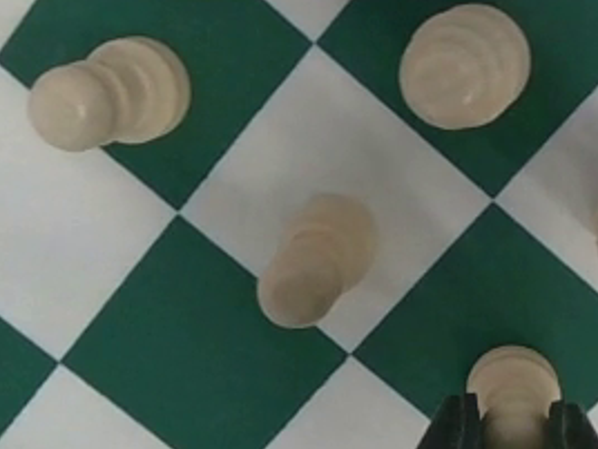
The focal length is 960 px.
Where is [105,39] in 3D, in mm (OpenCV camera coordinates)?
(-29, -29, 165)

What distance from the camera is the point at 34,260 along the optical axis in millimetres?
178

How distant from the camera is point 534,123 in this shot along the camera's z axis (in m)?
0.149

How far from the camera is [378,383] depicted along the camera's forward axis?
0.548ft

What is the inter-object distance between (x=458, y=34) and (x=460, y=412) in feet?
0.169

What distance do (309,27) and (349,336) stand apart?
0.051 m

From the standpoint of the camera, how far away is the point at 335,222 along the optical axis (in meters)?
0.154

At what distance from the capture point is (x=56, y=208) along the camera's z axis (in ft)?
0.573

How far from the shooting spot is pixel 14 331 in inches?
7.20

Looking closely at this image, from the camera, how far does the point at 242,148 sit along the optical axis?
163mm

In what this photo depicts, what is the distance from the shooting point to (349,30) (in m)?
0.154

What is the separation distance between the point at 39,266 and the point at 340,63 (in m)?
0.064

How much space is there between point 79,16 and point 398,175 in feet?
0.181

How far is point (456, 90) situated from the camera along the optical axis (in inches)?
4.42

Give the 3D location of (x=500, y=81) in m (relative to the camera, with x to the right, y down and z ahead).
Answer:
(0.025, -0.018, 0.119)

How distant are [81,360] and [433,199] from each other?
0.070 metres

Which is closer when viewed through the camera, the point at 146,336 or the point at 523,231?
the point at 523,231

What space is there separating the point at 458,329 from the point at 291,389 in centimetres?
3.2

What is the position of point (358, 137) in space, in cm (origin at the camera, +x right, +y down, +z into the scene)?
(1.0, -1.4, 15.7)

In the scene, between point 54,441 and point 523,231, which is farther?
point 54,441
